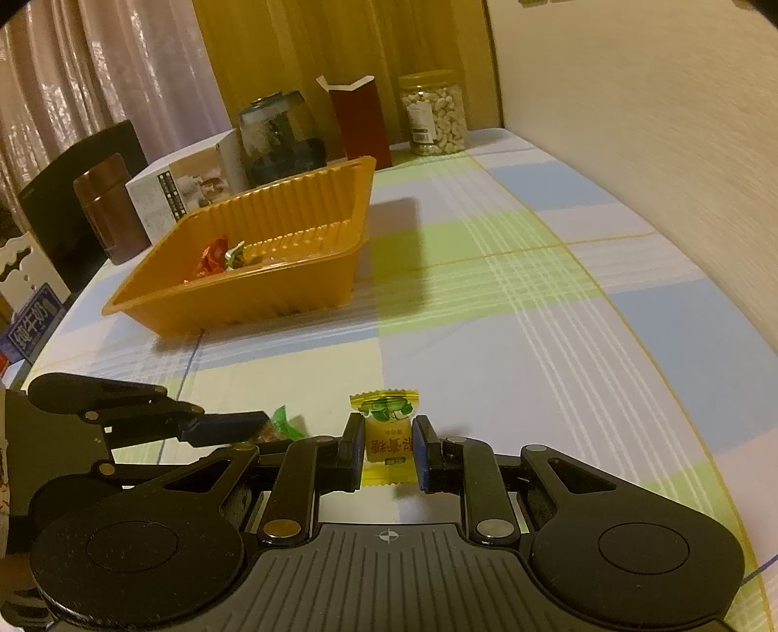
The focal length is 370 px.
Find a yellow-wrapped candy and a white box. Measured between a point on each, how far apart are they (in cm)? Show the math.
Yellow-wrapped candy: at (387, 435), depth ≈ 13.8 cm
White box: at (190, 190), depth ≈ 48.0 cm
Offset in the image plane ≈ 40.9 cm
Depth offset = 48.0 - 13.8 = 34.2 cm
Total distance = sqrt(offset in the image plane^2 + depth offset^2) = sqrt(40.9^2 + 34.2^2) = 53.3 cm
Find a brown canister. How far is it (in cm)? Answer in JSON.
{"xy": [110, 208], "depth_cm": 47.8}
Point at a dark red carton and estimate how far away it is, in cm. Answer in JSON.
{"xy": [360, 121], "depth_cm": 47.3}
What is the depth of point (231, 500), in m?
0.066
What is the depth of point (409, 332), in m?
0.260
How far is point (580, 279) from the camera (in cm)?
26.0
